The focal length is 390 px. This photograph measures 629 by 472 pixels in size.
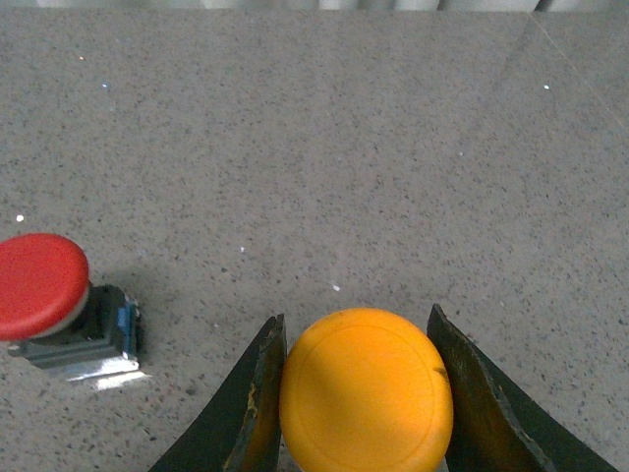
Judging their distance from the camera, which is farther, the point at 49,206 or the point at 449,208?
the point at 449,208

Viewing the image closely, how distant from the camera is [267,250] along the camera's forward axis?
0.231 m

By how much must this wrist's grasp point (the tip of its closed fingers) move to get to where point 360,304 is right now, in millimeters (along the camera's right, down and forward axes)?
(15, 16, 116)

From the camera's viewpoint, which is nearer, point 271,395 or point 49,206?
point 271,395

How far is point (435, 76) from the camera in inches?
13.97

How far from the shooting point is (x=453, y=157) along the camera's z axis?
29.6 cm

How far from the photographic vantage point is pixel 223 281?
21.6cm

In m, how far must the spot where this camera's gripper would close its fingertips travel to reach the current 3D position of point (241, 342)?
0.112

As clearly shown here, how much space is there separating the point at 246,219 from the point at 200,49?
19.3 cm

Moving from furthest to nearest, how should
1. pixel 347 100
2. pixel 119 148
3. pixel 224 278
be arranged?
pixel 347 100 → pixel 119 148 → pixel 224 278

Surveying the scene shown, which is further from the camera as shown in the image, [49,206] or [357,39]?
[357,39]

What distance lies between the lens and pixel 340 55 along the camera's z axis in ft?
1.178

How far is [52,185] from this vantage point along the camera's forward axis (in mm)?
242

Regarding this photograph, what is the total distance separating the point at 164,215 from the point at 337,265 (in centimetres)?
10.8

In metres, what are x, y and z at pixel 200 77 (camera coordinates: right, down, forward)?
(-0.092, -0.134, 0.318)

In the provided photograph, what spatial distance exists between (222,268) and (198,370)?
0.187 feet

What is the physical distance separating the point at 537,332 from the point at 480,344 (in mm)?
37

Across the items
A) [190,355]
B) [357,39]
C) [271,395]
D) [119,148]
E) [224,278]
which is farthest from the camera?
[357,39]

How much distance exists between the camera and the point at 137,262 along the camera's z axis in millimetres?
217

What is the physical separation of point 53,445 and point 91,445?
0.016 metres

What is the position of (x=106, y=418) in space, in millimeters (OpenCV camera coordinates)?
(-93, 79, 173)

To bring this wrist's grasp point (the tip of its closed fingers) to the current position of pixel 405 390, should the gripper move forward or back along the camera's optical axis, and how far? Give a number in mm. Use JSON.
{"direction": "back", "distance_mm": 23}

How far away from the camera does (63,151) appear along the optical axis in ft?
0.849

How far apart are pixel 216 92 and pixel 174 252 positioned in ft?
0.493

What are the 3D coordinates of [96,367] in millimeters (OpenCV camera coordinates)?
(-95, 55, 171)

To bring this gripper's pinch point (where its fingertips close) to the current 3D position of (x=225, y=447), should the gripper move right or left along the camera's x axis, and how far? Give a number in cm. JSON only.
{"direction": "left", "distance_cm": 2.4}

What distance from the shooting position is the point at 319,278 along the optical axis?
225 mm
